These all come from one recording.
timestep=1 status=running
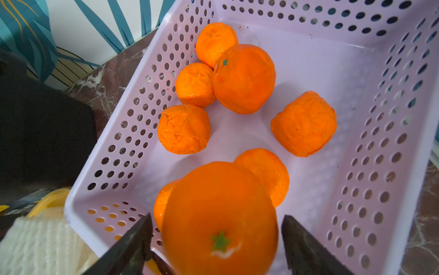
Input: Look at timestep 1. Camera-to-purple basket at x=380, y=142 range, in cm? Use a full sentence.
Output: From the lens, the purple basket at x=380, y=142 is about 13.7 centimetres away.
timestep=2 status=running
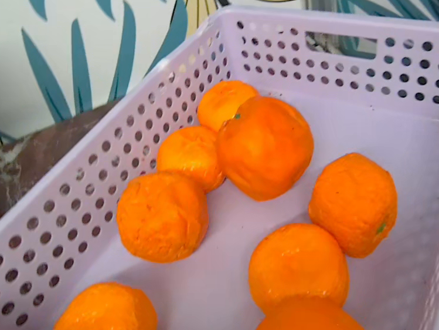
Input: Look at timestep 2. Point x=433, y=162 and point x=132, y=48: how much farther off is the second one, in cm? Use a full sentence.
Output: The depth gap between point x=433, y=162 and the farther point x=132, y=48 is 18.8 centimetres.
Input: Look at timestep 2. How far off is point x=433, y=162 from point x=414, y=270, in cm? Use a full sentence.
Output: The 3D distance between point x=414, y=270 and point x=433, y=162 comes to 9.8 centimetres.
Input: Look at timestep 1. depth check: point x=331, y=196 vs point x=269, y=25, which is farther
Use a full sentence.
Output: Checking point x=331, y=196 against point x=269, y=25, the farther from the camera turns out to be point x=269, y=25.
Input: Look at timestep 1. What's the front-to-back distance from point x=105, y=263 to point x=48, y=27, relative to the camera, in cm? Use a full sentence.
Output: Measured from the camera, point x=48, y=27 sits behind point x=105, y=263 by 20.6 centimetres.
